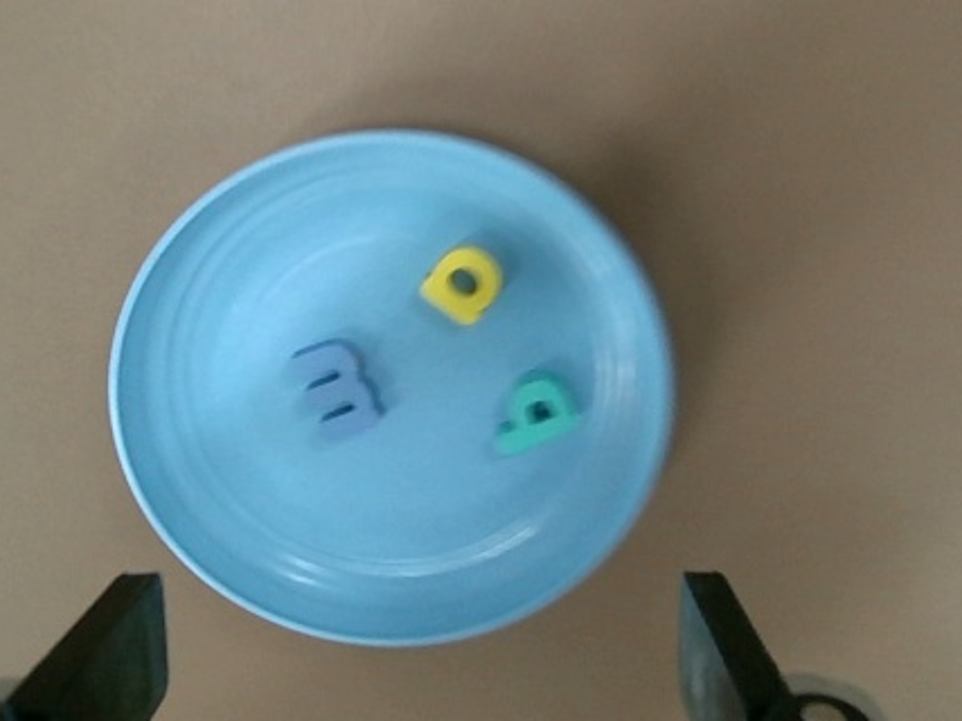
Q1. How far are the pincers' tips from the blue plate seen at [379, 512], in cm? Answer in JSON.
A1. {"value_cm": 18.2}

